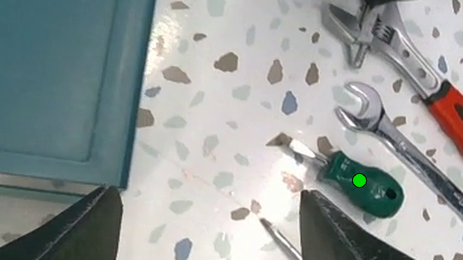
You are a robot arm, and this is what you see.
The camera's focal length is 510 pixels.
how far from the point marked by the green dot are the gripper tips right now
9.2 inches

